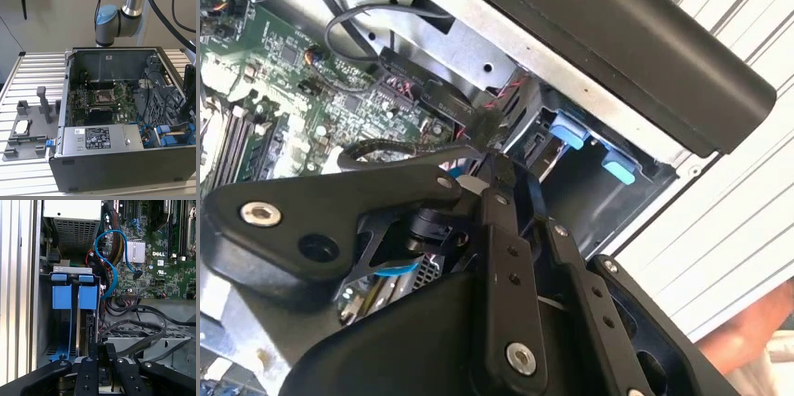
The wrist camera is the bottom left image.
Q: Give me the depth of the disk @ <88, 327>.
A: Its depth is about 19.2 cm.
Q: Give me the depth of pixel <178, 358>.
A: Its depth is about 24.6 cm.
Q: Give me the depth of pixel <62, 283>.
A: Its depth is about 18.7 cm.
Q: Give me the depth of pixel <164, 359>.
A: Its depth is about 25.5 cm.
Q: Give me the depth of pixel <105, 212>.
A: Its depth is about 26.6 cm.
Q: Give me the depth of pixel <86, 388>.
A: Its depth is about 8.1 cm.
